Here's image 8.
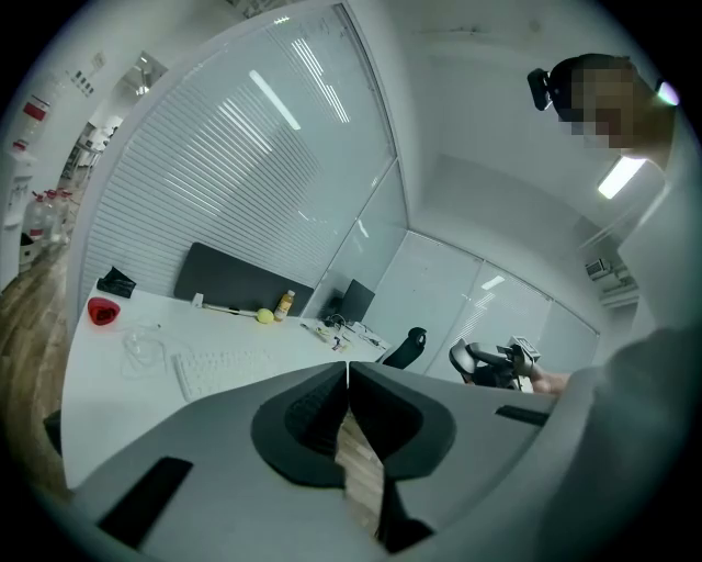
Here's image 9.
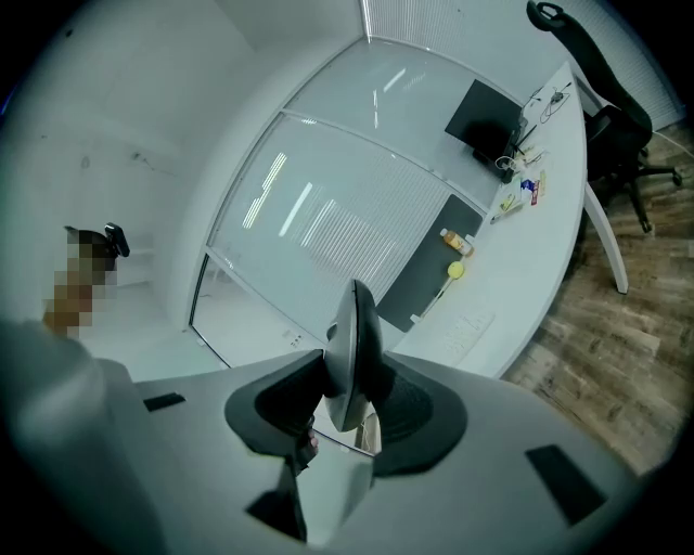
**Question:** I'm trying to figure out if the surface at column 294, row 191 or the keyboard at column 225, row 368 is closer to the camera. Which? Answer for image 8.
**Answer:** The keyboard at column 225, row 368

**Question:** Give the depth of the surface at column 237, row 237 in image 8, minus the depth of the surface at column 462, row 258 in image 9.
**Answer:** -17.7 cm

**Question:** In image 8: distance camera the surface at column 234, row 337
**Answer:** 52.4 cm

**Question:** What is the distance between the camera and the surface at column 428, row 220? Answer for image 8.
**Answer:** 206.5 cm

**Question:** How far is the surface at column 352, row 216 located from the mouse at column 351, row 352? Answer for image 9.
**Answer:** 86.0 cm

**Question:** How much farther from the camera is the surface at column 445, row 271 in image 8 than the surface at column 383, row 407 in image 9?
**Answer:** 190.7 cm

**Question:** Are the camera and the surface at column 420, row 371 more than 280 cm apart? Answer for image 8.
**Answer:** No

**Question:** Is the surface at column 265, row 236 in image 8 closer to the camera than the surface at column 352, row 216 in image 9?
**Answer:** Yes

